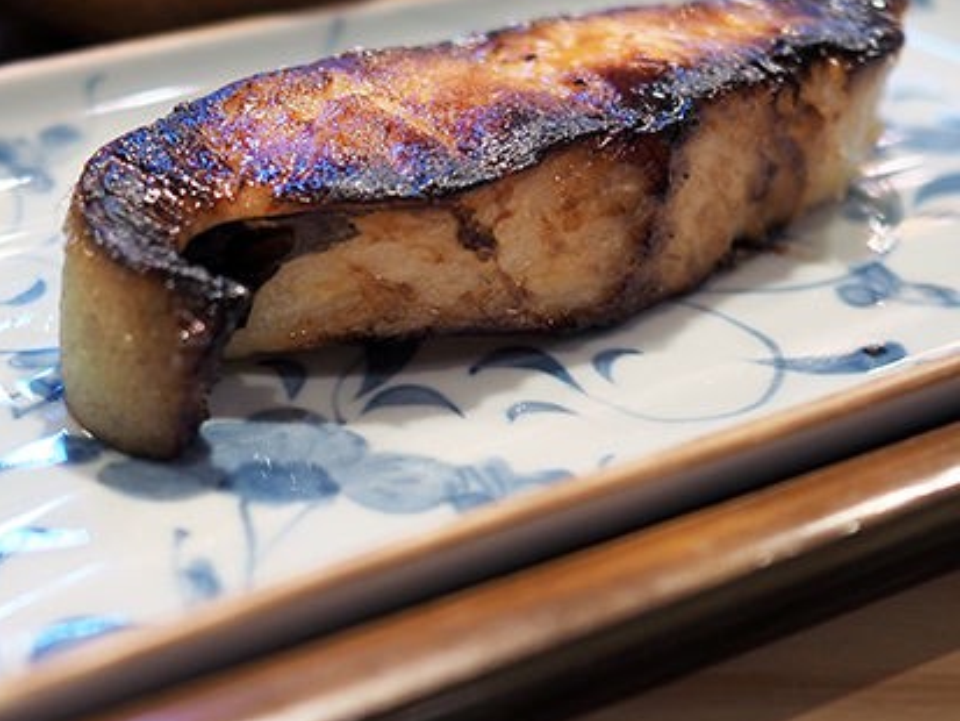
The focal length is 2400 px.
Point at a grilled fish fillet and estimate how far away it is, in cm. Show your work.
Position in the image: (459, 187)
Opposite edges: (61, 305), (891, 61)
Span in the image = √((891 − 61)² + (305 − 61)²) = 865 px
Physical span ≈ 12.2 cm
Depth = focal length × physical span / span in the image = 2400 × 12.2 / 865 = 33.8 cm
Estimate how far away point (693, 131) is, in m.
0.346
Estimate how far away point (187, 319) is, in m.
0.313
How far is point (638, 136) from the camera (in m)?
0.341
